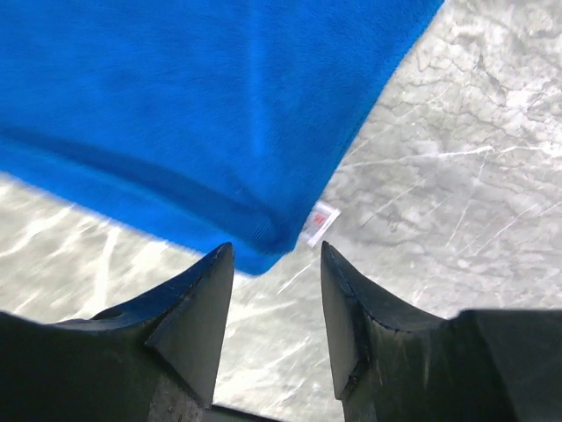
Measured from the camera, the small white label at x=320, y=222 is 21.4 cm away.
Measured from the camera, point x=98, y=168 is 18.6 cm away.
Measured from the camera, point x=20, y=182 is 18.8 cm away.
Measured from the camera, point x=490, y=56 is 18.0 cm away.
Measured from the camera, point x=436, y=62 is 17.9 cm away.
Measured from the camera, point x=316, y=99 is 17.8 cm away.
